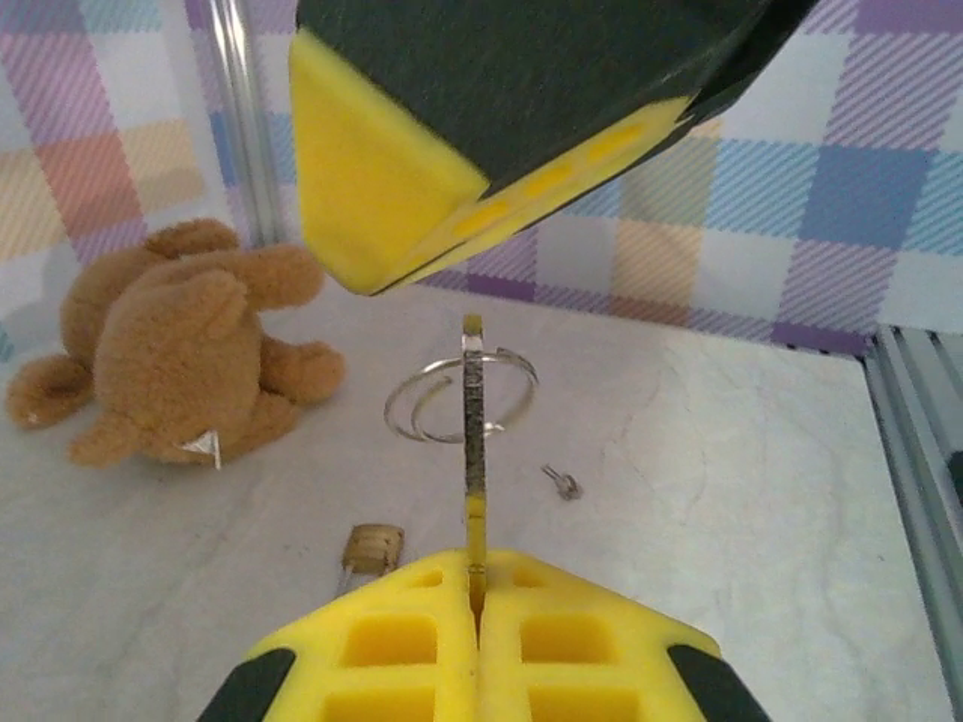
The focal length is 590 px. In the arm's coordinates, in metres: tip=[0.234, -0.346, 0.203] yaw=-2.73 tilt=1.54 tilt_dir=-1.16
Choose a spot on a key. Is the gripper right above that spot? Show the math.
Key: pixel (474, 438)
Where the gripper would land: (478, 586)
Offset right in the picture ≈ 0.001 m
Offset up in the picture ≈ -0.001 m
Picture right, in the arm's axes = (cos(yaw), sin(yaw)) = (cos(-2.73), sin(-2.73)) = (-0.916, -0.400)
Picture up, in the arm's axes = (-sin(yaw), cos(yaw)) = (0.400, -0.916)
Move = offset right * picture right + offset up * picture up = 0.001 * (-0.916, -0.400) + (-0.001) * (0.400, -0.916) = (-0.001, 0.001) m
New position = tip + move = (0.234, -0.346) + (-0.001, 0.001) = (0.233, -0.345) m
Length of the move = sqrt((-0.001)^2 + 0.001^2) = 0.001 m
Lined up (within 0.02 m)? 0.001 < 0.02, so yes
